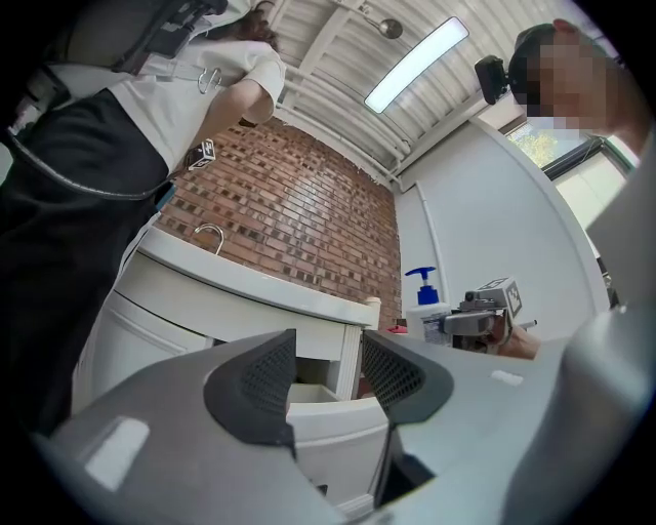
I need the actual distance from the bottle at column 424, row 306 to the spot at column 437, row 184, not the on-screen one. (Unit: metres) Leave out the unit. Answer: 1.931
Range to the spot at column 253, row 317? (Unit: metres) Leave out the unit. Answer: 0.291
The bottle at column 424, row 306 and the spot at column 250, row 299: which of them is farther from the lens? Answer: spot at column 250, row 299
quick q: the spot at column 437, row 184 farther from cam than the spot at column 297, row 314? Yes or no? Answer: yes
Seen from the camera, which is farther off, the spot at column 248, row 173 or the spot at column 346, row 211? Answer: spot at column 346, row 211
